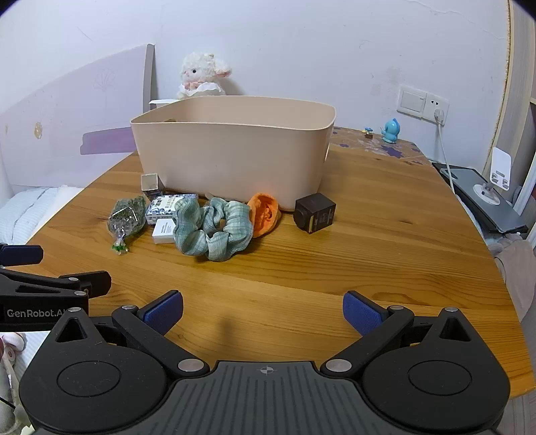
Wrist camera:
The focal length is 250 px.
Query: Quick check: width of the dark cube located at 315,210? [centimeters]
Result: 5.4 centimeters, roughly.
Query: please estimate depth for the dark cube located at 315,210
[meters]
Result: Somewhere near 0.283 meters.
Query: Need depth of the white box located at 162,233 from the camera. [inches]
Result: It's 10.7 inches away.
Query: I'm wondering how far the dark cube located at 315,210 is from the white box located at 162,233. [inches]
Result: Estimated: 7.0 inches.
